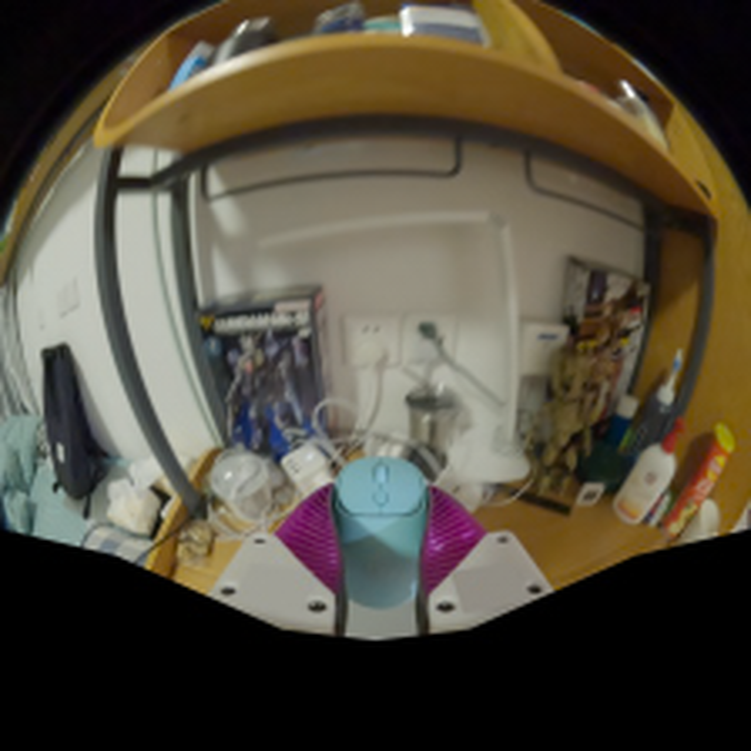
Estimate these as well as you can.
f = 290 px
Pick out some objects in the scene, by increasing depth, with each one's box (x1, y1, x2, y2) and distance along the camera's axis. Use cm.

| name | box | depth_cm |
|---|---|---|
| Gundam model box | [201, 285, 329, 463] | 40.2 |
| coiled white cable | [208, 493, 302, 540] | 41.2 |
| white power adapter | [282, 443, 335, 500] | 42.8 |
| metal cup | [406, 386, 459, 463] | 43.8 |
| white power adapter | [352, 339, 389, 369] | 47.3 |
| coiled white cable | [312, 359, 382, 469] | 54.6 |

